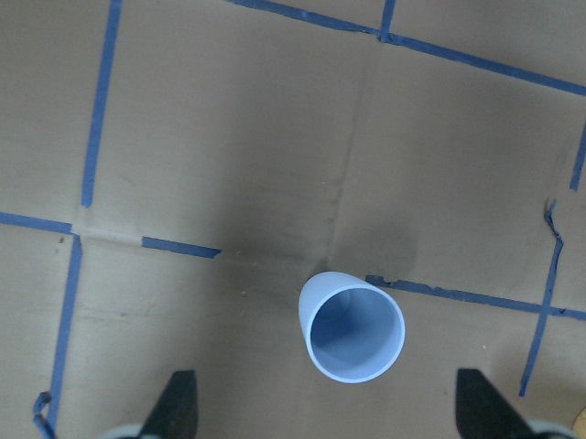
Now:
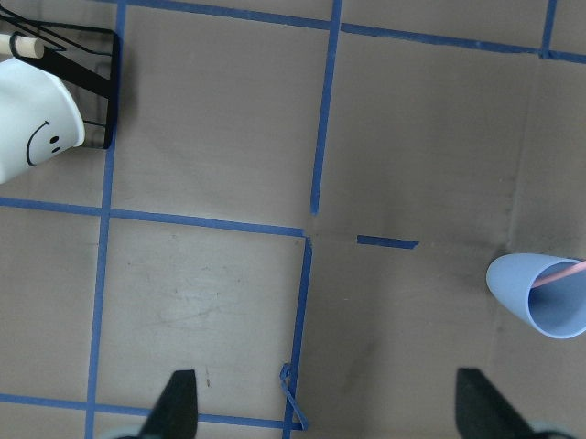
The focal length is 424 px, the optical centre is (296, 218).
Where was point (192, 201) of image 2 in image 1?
out of view
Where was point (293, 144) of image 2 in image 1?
[61, 113]
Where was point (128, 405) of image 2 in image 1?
out of view
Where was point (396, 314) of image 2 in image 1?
[189, 336]
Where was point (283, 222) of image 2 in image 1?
[43, 214]
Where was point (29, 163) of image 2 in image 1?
out of view
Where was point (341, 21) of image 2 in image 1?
out of view
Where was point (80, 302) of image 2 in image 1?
out of view
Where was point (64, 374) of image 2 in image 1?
out of view
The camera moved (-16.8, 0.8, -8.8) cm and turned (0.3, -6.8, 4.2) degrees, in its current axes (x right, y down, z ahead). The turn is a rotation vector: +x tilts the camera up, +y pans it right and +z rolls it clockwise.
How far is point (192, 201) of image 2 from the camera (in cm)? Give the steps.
In image 1: out of view, so can't triangulate
Depth by eye ~ 49.5 cm
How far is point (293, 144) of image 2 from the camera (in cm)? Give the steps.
In image 1: (61, 113)
Lens distortion: small
With the camera's turn undone = (61, 113) rotated by (-0.3, 6.8, -4.2) degrees = (117, 136)
Disparity in x = 117 - 293 = -176 px
Pixels from centre = 117 - 296 = -179 px
Depth = (focal length * move right - pixels from centre * move ahead) / disparity = (424 * (-16.8) - (-179) * (-8.8)) / (-176) = (-7123.2 - 1575.2) / (-176) = -8698.4 / (-176) = 49.4 cm
